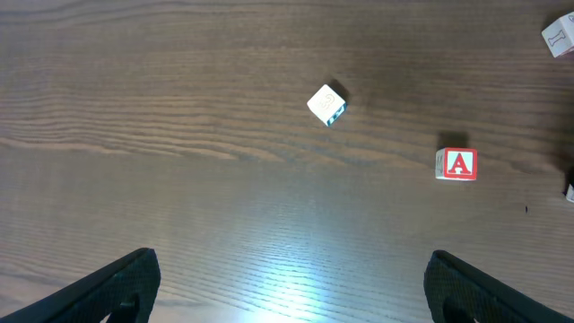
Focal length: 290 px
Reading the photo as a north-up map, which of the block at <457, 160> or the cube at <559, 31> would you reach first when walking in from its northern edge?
the cube
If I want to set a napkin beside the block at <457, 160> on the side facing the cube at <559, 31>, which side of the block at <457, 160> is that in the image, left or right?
right
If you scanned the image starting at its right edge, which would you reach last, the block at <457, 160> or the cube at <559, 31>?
the block
